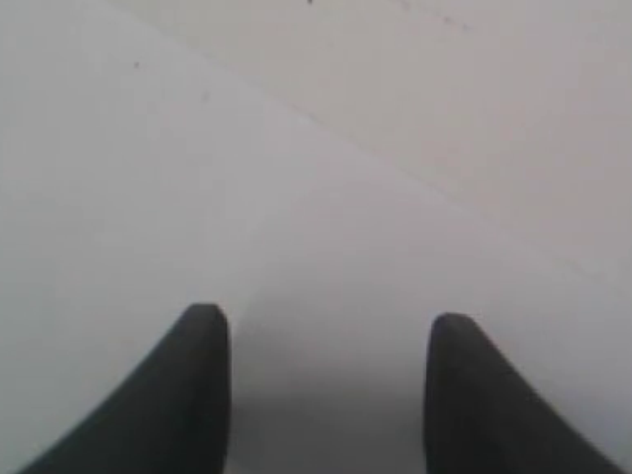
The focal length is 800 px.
Compute the depth of the surface at column 502, row 10 in camera coordinates. [mm] Return JSON. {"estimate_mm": 158}
Compute the depth of the surface at column 28, row 111 in camera coordinates. [mm] Return JSON. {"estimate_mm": 151}
Compute the depth of the surface at column 33, row 214 in camera coordinates. [mm] Return JSON. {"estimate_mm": 145}
Compute the depth of the surface at column 167, row 102 in camera coordinates. [mm] Return JSON. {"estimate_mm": 152}
Compute the depth of the surface at column 507, row 35 in camera coordinates. [mm] Return JSON. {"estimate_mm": 156}
Compute the depth of the surface at column 139, row 177 in camera coordinates. [mm] Return JSON. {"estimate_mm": 147}
Range to the surface at column 399, row 362? [mm] Return JSON. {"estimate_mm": 137}
how far is it the surface at column 167, row 102 to the surface at column 502, row 10
[mm] Return JSON. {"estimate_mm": 68}
